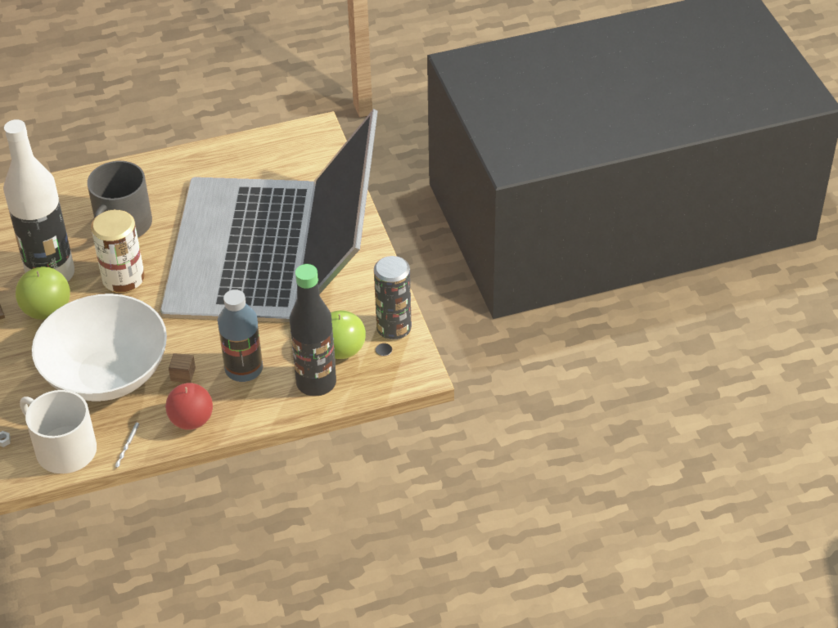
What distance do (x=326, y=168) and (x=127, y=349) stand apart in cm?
45.7

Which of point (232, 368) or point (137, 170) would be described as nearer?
point (232, 368)

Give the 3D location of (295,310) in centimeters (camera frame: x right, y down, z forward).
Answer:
(-17.3, -0.5, 245.0)

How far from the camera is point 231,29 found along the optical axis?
14.855 ft

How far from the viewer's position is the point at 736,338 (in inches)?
148.33

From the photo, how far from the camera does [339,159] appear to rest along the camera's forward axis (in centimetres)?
278.0

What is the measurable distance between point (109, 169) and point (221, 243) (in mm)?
218

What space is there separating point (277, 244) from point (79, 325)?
34.2 cm

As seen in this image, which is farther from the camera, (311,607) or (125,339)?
(311,607)

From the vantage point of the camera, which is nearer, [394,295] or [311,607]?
[394,295]

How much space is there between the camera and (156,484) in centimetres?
352.3

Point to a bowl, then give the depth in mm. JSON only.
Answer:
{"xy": [100, 346], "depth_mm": 2622}

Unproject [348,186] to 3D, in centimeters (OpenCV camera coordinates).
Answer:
(-10.9, -19.5, 267.7)

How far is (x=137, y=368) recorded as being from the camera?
2591 millimetres

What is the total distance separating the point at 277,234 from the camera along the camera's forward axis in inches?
109.04

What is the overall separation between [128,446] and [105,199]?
43.5 centimetres

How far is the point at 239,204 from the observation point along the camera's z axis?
281.9 cm

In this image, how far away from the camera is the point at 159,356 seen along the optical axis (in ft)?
8.413
